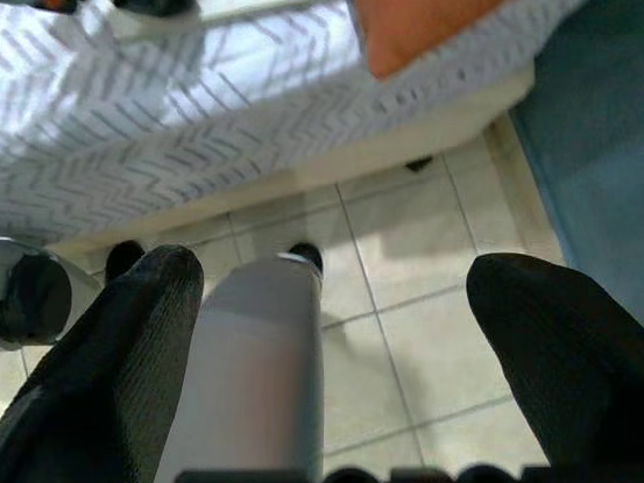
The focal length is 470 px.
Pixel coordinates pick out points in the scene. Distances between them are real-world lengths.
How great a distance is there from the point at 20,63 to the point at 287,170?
281 millimetres

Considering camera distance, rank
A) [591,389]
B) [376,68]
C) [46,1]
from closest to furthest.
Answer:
[591,389], [46,1], [376,68]

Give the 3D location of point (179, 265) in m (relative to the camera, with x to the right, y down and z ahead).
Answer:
(-0.027, 0.005, 0.088)

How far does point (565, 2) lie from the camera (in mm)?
380

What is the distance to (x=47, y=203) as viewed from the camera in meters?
0.407

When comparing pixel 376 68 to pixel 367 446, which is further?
pixel 367 446

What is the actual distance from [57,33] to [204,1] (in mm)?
105

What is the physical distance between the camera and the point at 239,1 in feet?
1.071

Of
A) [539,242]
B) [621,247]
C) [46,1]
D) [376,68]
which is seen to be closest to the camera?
[46,1]

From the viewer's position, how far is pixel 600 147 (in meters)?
0.580

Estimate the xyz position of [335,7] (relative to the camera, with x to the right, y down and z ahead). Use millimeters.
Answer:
(10, -170, 339)

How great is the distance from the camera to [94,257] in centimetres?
72.6

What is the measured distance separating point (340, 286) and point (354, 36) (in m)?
0.478

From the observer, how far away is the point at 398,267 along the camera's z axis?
0.775 metres

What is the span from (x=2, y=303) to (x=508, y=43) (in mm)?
480

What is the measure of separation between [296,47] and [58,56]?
168 millimetres

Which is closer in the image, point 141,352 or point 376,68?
point 141,352

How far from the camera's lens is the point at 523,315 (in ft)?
0.276

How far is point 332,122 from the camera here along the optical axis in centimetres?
43.1

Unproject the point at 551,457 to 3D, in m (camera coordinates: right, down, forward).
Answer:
(0.037, 0.035, 0.078)

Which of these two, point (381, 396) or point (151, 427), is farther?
point (381, 396)

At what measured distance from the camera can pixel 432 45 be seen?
28.4 cm

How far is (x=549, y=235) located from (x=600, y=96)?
237 mm
